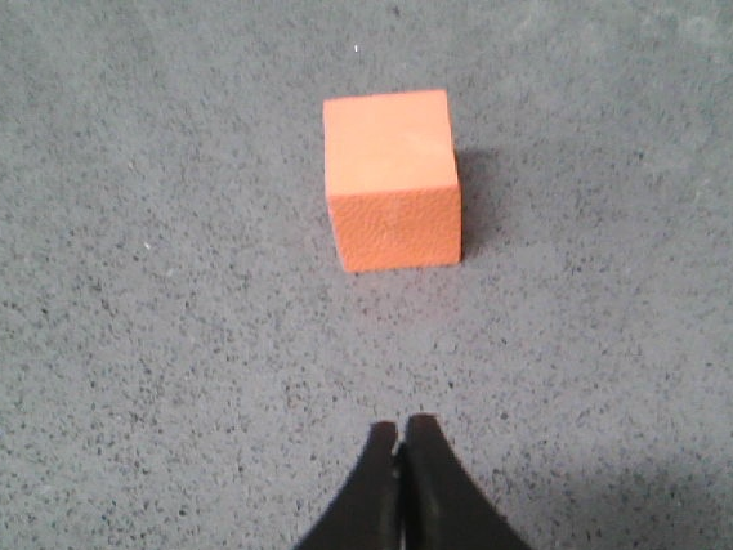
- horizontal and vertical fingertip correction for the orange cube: 0.8 cm to the left and 1.8 cm up
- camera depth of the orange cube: 27.2 cm
